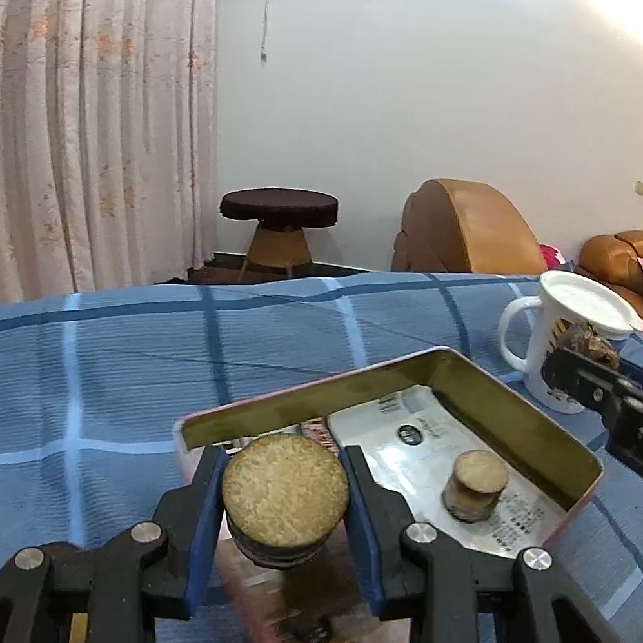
the round tan biscuit-looking disc at <283, 489> camera depth = 9.8 centimetres.
breadth of the round tan biscuit-looking disc at <283, 489> = 3.3 centimetres.
